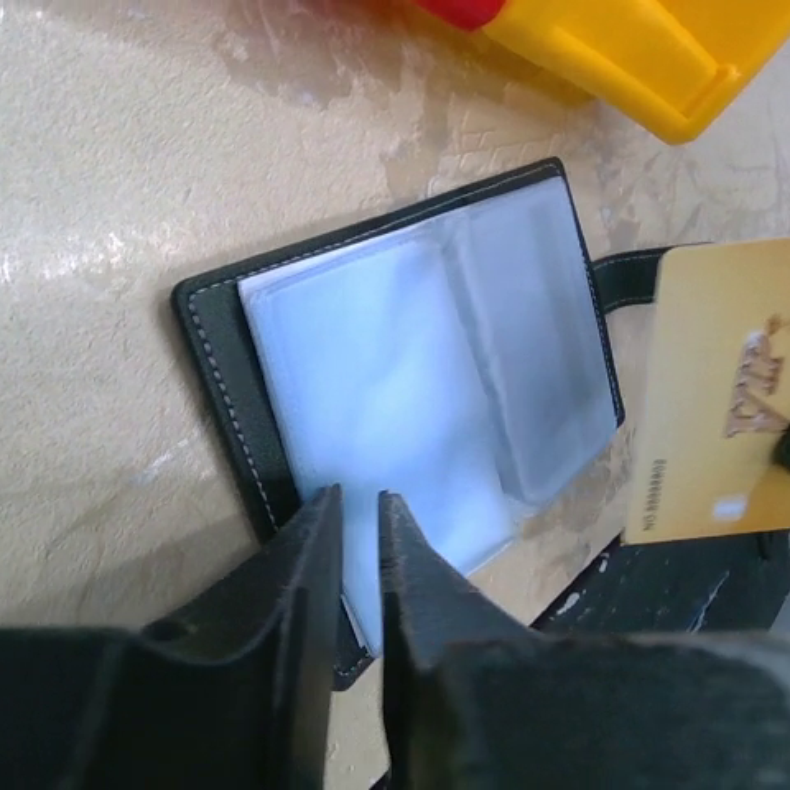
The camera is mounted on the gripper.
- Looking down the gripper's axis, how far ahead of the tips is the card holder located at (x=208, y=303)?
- 0.022 m
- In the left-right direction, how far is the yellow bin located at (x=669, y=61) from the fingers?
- 0.096 m right
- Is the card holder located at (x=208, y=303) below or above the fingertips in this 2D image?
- above
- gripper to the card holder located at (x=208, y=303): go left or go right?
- left
